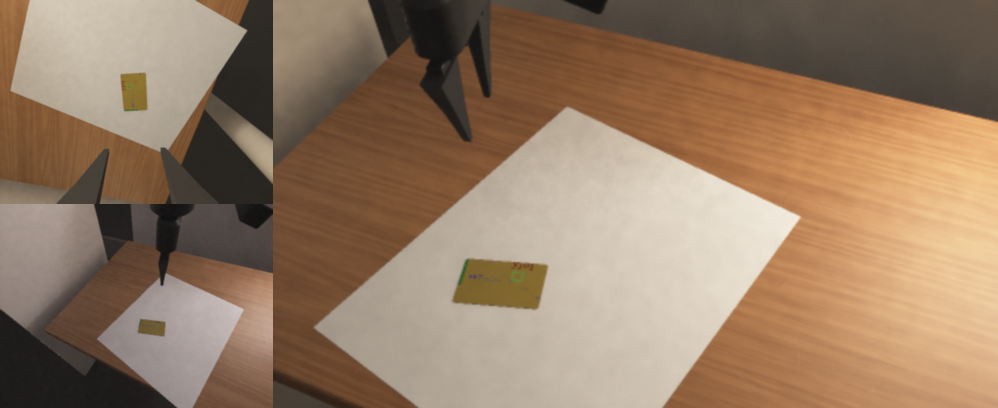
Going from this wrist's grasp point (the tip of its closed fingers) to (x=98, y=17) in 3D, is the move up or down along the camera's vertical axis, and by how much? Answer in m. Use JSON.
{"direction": "up", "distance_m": 0.201}

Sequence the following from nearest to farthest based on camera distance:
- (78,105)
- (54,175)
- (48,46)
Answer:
(48,46) < (78,105) < (54,175)

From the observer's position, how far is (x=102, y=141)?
41.8 centimetres

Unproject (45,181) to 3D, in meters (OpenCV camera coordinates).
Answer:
(-0.250, 0.219, 0.467)

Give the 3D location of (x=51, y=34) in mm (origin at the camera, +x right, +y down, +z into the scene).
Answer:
(-165, -132, 328)

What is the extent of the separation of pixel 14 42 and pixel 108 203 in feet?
2.06

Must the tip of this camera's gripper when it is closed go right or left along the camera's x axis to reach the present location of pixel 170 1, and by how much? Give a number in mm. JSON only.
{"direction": "right", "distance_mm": 64}

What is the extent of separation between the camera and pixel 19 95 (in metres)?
0.38

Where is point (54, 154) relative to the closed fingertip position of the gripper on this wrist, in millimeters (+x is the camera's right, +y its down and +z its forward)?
(-208, 91, 283)

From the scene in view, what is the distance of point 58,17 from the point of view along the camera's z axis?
1.043 feet

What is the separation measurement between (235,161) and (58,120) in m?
1.69

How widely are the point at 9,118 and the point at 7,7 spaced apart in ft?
0.77

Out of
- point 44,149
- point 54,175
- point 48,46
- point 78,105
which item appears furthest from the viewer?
point 54,175

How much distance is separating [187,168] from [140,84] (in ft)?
4.91

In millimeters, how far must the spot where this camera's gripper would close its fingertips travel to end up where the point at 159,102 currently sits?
238

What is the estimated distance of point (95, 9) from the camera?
312 mm

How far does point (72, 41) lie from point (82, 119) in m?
0.17

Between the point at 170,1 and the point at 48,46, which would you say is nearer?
the point at 170,1

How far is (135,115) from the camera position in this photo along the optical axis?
0.39 meters

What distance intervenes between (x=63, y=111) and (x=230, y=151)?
5.211 feet

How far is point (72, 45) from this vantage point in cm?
33.6

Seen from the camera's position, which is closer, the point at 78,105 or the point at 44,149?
the point at 78,105

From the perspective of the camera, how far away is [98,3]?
309 mm

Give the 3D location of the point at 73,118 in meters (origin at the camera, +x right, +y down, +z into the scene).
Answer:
(-0.146, 0.038, 0.395)

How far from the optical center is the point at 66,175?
45.8 cm

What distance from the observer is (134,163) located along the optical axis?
0.44 m
